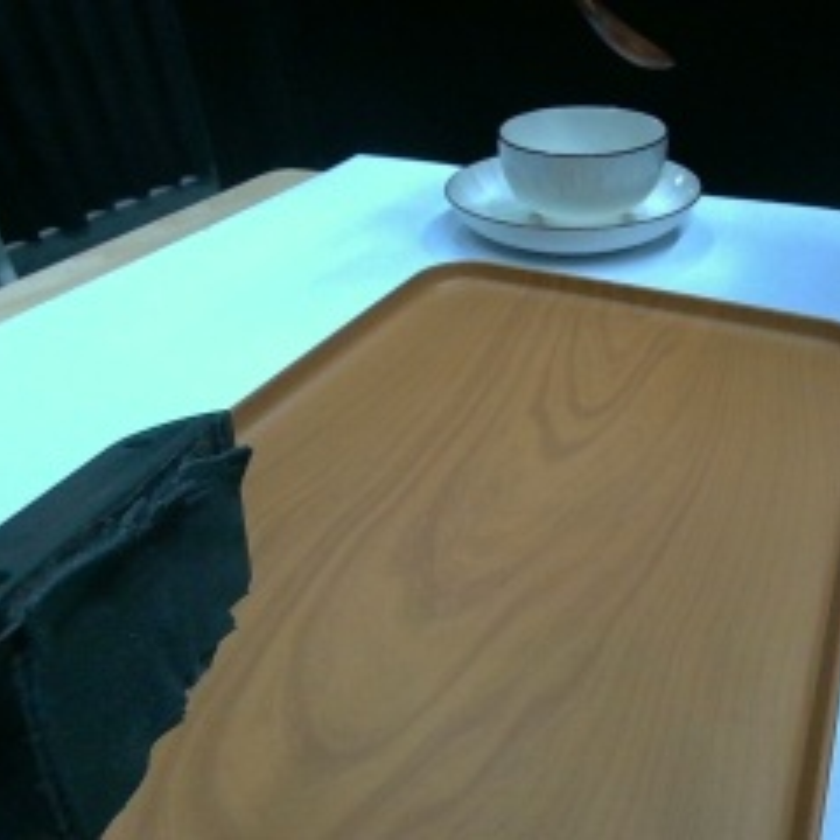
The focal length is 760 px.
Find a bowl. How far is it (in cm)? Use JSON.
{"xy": [579, 183], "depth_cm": 49.3}
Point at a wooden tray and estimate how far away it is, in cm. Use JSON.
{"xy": [533, 656], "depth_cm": 24.2}
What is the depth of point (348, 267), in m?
0.51
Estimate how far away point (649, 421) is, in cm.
34.7
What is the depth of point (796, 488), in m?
0.31
